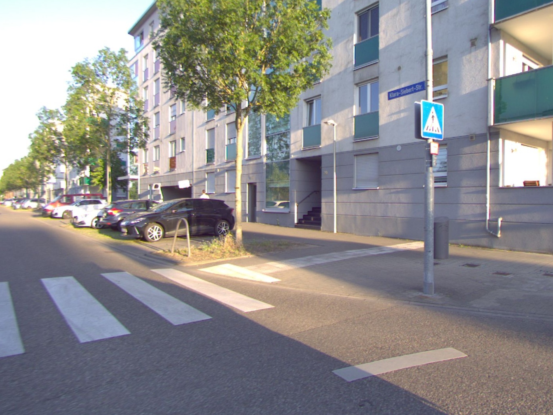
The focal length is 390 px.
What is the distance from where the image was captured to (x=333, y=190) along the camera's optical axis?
656 inches

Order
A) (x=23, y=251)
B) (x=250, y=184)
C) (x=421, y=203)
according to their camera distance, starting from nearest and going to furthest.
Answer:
(x=23, y=251) < (x=421, y=203) < (x=250, y=184)

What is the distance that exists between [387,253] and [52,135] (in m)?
33.4

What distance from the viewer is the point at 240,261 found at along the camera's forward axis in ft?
30.7

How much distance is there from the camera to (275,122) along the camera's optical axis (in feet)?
69.1

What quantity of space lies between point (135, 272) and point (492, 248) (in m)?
9.50

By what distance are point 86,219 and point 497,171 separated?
18.4 meters

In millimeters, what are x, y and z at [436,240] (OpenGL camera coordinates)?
(5361, -1064, -12654)

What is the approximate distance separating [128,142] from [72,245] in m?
11.3

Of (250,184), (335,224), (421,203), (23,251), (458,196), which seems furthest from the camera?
(250,184)

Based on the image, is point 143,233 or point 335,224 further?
point 335,224

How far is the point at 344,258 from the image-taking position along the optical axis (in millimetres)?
9458

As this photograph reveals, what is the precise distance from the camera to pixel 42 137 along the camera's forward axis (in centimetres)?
3469

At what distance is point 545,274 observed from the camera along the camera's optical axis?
7.48 metres

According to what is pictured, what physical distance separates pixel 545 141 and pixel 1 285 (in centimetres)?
1566

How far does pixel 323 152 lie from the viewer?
1703cm

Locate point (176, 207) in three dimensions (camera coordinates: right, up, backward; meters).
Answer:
(-3.64, 0.01, -14.30)

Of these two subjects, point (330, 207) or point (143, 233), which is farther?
point (330, 207)

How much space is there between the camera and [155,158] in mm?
34810

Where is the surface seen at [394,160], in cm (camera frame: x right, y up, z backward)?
(437, 165, -1404)

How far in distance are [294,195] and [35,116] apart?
27964 mm

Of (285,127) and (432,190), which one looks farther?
(285,127)

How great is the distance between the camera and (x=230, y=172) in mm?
24006
